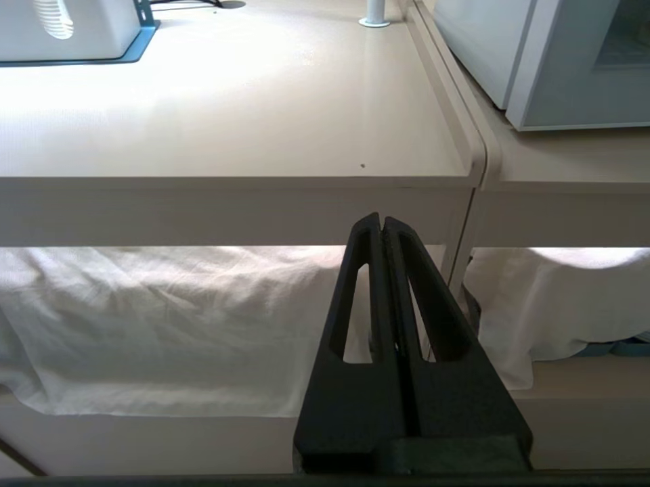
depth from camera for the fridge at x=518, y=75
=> 47 cm
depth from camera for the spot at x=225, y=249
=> 78 cm
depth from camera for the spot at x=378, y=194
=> 45 cm
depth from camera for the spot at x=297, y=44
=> 71 cm
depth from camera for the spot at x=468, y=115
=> 48 cm
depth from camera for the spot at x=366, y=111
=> 54 cm
